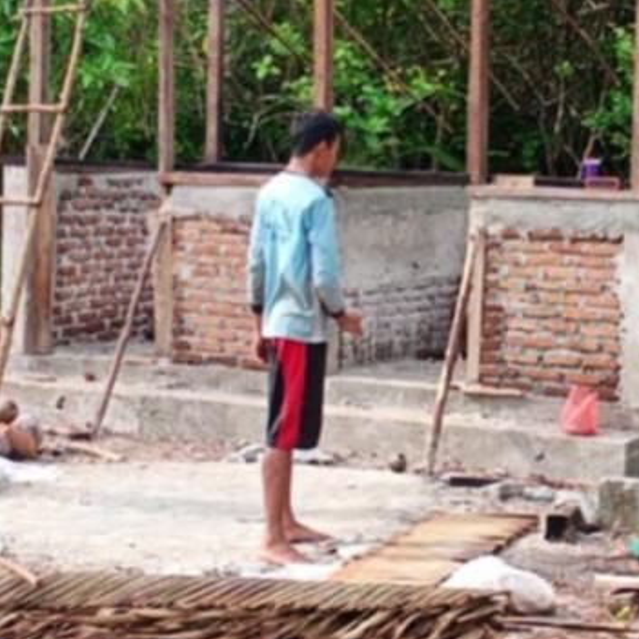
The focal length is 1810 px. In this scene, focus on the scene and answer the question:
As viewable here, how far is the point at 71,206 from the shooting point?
11.7 meters

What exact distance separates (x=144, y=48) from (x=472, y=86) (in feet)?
17.0

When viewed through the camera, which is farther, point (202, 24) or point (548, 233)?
point (202, 24)

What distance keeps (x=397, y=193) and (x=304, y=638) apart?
6365 millimetres

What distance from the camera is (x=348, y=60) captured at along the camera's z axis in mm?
13874

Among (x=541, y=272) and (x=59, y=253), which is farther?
(x=59, y=253)

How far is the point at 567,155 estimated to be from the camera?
14624mm

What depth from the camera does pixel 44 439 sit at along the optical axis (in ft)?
33.3

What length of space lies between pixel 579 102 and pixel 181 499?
6795 millimetres

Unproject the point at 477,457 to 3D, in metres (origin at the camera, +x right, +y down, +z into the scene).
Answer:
(0.84, 0.73, 9.65)

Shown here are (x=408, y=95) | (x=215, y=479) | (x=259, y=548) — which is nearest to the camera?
(x=259, y=548)

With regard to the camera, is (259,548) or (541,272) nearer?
(259,548)

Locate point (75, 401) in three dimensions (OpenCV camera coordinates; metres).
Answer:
(-1.45, 0.49, 10.88)

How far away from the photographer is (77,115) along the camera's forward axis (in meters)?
15.4

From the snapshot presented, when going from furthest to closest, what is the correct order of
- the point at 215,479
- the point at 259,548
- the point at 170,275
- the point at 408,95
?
the point at 408,95 > the point at 170,275 > the point at 215,479 > the point at 259,548

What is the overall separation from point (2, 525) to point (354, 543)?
1592 millimetres

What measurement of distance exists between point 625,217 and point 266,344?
9.55 ft

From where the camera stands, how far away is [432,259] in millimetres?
11609

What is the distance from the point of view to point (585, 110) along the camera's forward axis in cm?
1437

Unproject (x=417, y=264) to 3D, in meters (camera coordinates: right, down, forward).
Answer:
(0.62, -0.35, 11.47)

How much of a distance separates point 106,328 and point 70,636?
23.0 ft

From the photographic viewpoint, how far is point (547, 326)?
9.88 meters

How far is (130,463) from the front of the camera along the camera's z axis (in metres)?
9.78
